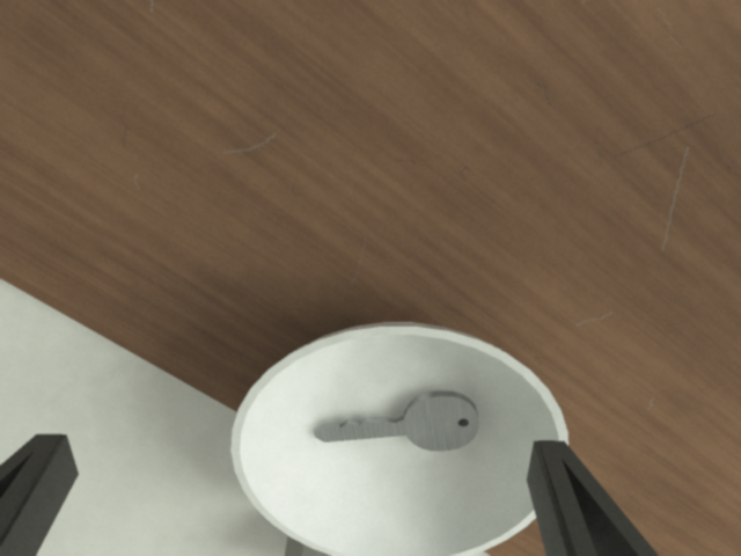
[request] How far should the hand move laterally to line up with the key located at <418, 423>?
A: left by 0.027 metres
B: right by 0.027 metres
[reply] B
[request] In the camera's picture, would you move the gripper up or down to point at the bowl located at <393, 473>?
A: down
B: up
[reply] A
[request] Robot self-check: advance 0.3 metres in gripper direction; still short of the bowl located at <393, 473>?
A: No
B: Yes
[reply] A
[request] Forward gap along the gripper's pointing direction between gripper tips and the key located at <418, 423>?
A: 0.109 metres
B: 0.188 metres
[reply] A
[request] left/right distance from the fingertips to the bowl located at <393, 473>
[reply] right by 0.018 metres
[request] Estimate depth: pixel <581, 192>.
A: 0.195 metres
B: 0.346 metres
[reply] A
